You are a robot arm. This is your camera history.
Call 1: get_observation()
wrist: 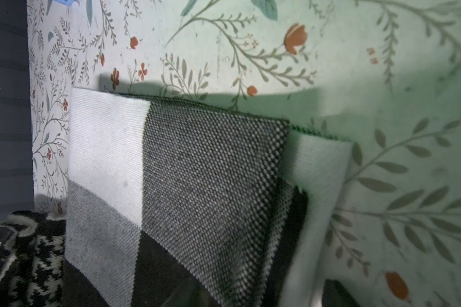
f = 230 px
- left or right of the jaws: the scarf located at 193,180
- Left.
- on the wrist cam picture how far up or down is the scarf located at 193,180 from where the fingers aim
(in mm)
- 29 millimetres up.
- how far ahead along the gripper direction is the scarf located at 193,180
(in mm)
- 36 millimetres.
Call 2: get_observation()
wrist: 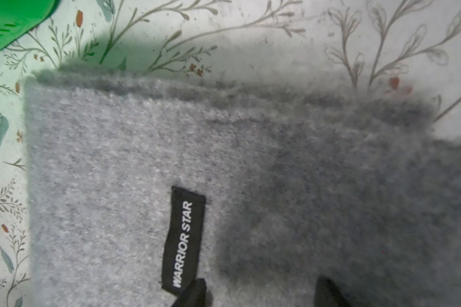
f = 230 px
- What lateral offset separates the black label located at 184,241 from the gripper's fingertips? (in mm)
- 38 millimetres left.
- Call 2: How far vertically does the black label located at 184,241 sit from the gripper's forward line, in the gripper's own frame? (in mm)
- 9 millimetres up.
